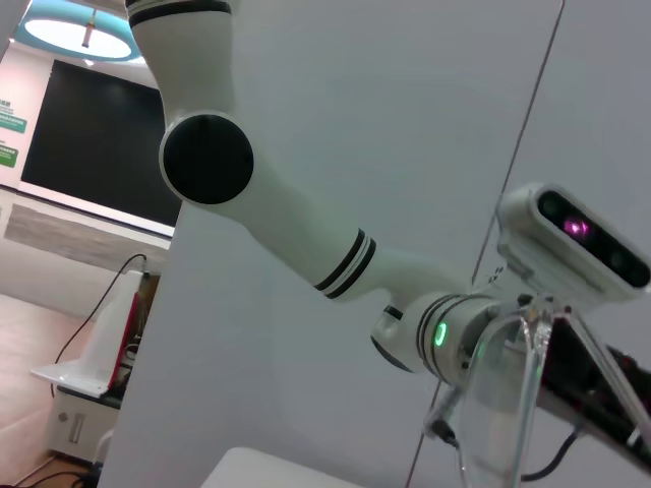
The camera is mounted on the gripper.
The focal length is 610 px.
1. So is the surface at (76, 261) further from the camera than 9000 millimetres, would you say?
no
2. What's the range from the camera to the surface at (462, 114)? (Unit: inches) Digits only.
29.8
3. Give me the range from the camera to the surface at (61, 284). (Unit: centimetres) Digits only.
387.1
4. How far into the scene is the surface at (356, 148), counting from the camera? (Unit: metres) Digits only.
0.769
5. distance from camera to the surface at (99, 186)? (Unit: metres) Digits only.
4.392
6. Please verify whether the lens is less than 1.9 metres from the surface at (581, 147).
yes
